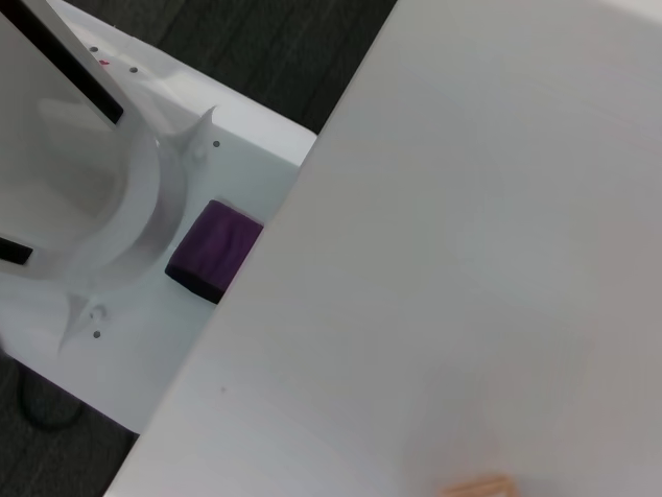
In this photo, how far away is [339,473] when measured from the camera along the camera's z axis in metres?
0.196

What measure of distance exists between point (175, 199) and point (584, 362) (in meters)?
0.560

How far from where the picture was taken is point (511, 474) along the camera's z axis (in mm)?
193

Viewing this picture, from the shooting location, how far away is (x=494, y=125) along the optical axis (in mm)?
213

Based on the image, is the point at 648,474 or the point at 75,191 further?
the point at 75,191

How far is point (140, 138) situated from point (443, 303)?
48.2 centimetres

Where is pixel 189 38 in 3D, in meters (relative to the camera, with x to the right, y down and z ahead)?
(-0.236, -0.352, 1.068)

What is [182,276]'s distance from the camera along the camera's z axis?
2.312ft

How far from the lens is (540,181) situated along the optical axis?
20.9 cm

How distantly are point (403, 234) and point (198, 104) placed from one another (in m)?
0.600

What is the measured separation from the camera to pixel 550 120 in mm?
212

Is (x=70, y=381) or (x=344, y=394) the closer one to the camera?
(x=344, y=394)

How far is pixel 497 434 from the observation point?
195 millimetres

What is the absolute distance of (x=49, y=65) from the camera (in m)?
0.490

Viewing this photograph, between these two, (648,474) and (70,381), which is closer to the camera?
(648,474)

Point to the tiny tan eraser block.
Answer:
[476, 487]

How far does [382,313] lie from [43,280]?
48.7 centimetres

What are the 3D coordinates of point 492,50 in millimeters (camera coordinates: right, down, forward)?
(55, -68, 218)
